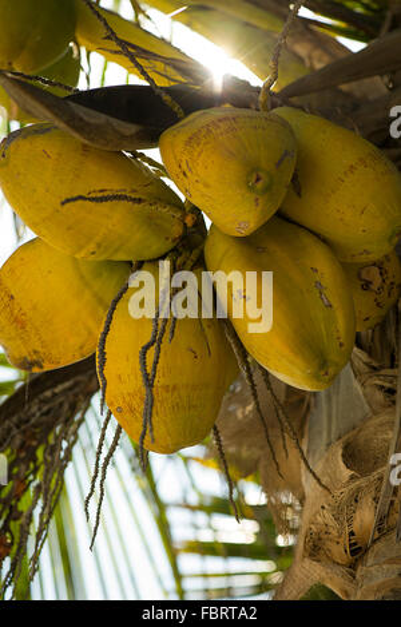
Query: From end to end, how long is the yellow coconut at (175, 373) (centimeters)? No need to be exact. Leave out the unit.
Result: 22
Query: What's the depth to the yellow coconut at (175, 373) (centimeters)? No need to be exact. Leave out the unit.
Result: 136
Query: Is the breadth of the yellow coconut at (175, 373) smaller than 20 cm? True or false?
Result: true
